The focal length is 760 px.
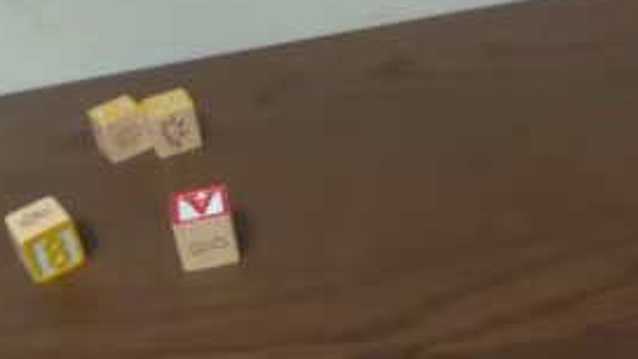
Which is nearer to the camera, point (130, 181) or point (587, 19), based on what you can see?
point (130, 181)

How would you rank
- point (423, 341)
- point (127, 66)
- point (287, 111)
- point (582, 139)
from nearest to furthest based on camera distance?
point (423, 341) → point (582, 139) → point (287, 111) → point (127, 66)

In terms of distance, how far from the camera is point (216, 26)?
1.926ft

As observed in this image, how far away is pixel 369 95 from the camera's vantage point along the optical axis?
0.514m

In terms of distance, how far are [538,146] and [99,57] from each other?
0.339 meters

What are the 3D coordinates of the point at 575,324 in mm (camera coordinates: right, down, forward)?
(102, 59, 327)

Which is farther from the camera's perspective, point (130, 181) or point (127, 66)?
point (127, 66)

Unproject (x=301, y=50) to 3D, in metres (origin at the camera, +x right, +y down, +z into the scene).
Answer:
(-0.015, -0.099, 0.586)

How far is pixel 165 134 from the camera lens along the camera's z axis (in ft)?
1.560

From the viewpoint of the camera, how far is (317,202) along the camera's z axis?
418mm

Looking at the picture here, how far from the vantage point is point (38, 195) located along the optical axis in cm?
46.1

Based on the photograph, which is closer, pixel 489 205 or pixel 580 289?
pixel 580 289

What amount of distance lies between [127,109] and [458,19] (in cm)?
26.7

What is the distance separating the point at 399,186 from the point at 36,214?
0.640 ft

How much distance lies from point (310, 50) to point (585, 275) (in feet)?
0.974

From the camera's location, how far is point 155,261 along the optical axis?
0.392 m

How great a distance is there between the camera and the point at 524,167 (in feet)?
1.387

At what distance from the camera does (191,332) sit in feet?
1.135

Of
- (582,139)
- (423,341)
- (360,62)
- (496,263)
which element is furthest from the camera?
(360,62)

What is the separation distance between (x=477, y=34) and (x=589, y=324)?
11.44 inches

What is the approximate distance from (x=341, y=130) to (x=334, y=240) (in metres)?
0.110

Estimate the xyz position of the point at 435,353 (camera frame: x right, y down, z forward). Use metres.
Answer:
(0.046, 0.070, 0.322)

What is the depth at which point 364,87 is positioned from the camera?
0.521m
